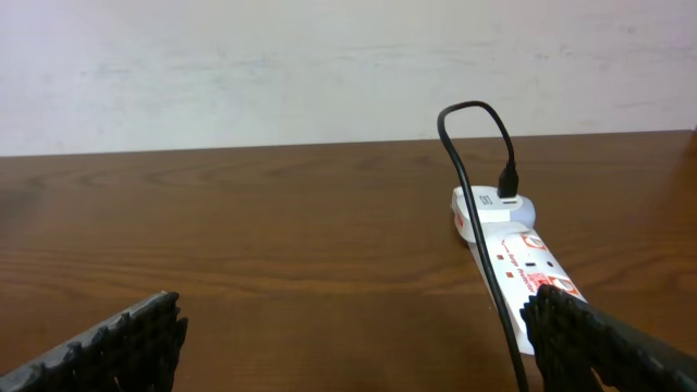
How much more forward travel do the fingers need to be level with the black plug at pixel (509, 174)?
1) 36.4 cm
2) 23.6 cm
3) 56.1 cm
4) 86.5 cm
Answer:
2) 23.6 cm
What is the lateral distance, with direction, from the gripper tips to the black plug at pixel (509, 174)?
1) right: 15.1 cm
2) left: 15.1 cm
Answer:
1) right: 15.1 cm
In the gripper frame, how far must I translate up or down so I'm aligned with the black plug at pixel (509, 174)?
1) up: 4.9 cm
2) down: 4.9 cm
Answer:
2) down: 4.9 cm
